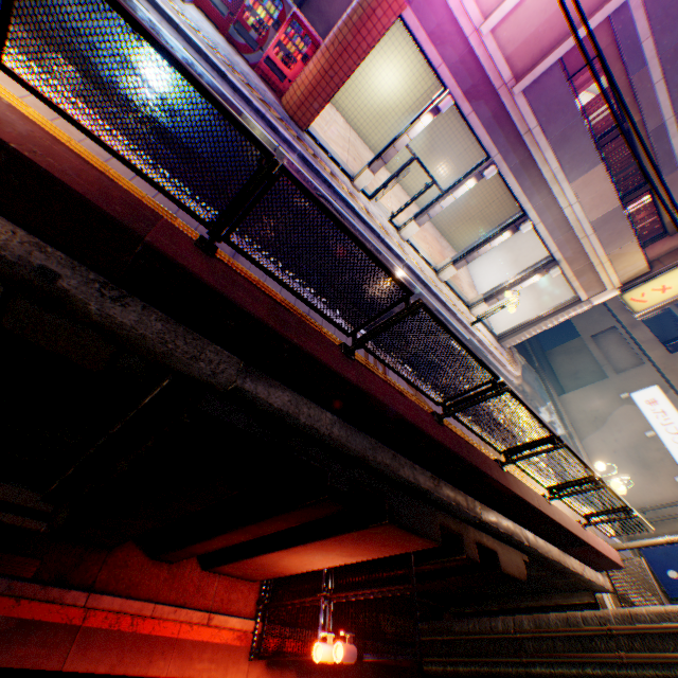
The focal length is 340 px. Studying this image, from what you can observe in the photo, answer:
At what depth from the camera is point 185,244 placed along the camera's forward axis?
3.64 m

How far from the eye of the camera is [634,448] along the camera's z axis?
19969 millimetres

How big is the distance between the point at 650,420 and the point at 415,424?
74.7 feet

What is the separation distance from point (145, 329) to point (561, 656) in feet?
43.4

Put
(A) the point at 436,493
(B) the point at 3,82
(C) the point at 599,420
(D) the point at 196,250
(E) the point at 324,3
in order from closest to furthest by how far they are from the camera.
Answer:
1. (D) the point at 196,250
2. (B) the point at 3,82
3. (A) the point at 436,493
4. (E) the point at 324,3
5. (C) the point at 599,420

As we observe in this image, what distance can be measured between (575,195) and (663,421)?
15647 millimetres

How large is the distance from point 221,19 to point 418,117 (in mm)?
6771

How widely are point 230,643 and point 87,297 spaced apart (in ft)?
30.0

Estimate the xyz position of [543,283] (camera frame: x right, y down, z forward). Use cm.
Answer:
(1107, -300, 1831)

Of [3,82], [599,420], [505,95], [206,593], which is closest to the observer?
[3,82]

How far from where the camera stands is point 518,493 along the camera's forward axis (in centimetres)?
707

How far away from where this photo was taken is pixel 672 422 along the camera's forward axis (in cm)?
1920

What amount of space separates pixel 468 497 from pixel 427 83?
61.1 feet

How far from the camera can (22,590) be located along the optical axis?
627 cm

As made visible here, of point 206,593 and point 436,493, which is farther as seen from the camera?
point 206,593

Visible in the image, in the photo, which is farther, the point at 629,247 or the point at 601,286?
the point at 601,286

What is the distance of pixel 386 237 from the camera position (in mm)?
12906

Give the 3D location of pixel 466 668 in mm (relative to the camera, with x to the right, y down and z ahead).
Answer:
(4098, 10594, 10883)

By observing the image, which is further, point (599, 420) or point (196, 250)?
point (599, 420)

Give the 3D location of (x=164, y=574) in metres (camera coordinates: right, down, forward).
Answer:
(-4.08, 5.52, 7.95)

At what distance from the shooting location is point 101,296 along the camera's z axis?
11.5 feet

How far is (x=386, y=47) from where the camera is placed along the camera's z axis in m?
15.8

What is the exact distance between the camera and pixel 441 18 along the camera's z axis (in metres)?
9.68
